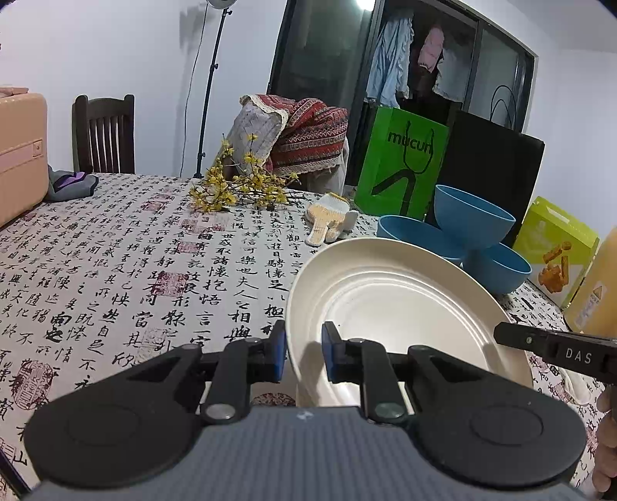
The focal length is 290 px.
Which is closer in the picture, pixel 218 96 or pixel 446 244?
pixel 446 244

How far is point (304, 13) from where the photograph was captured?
1.542 meters

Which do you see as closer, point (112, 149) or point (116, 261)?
point (116, 261)

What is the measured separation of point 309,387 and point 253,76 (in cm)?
200.0

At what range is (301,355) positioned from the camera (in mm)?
144

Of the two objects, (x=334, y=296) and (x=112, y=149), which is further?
(x=112, y=149)

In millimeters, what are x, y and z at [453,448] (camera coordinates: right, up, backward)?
(28, -37, -41)

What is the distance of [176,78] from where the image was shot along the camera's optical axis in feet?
4.744

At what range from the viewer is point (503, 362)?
0.185 metres

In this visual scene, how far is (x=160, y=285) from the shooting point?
1.010ft

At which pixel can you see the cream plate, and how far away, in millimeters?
[386, 308], 211 millimeters

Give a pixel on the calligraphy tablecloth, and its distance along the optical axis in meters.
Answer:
[116, 270], 0.311 meters

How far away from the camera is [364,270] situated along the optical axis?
0.737 feet

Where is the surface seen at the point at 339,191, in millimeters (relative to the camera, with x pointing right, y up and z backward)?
(160, 316, -1366)

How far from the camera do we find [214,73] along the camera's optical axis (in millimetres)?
1471

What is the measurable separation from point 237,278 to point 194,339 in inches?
4.66

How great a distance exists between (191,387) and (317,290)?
0.397ft

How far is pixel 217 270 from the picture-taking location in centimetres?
36.5

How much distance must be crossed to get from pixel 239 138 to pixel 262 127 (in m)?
0.113
